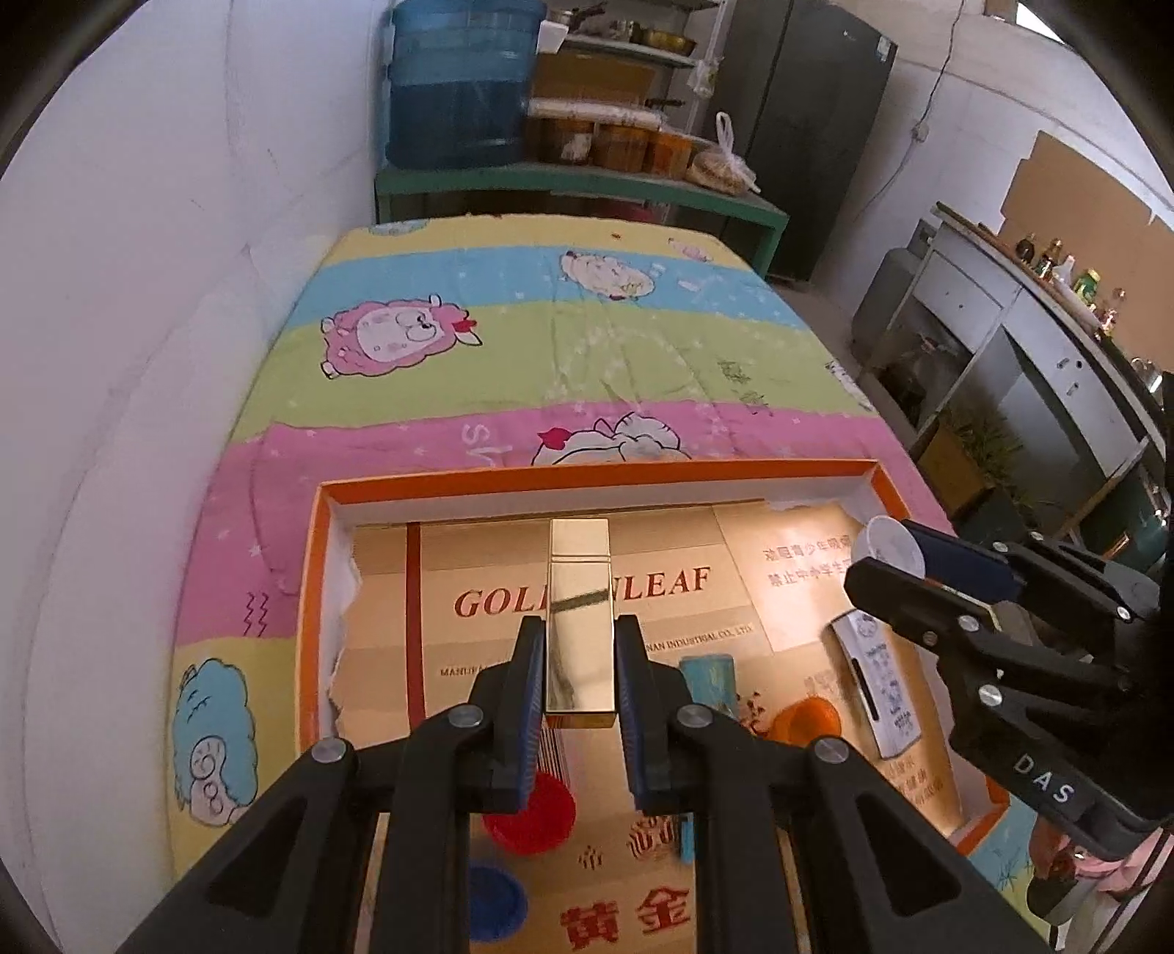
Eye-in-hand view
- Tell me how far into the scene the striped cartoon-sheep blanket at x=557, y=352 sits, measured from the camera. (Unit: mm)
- 294 mm
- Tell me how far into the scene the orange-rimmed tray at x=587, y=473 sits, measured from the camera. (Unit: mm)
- 195 mm
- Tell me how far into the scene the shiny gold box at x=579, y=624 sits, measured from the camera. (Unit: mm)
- 118 mm
